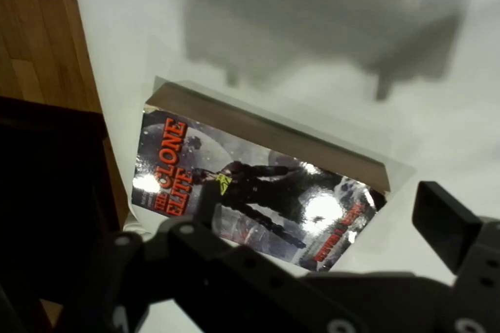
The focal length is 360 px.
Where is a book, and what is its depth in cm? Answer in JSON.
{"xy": [298, 205], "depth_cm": 25.4}
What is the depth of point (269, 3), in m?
0.221
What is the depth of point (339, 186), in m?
0.240
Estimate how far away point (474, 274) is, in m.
0.088
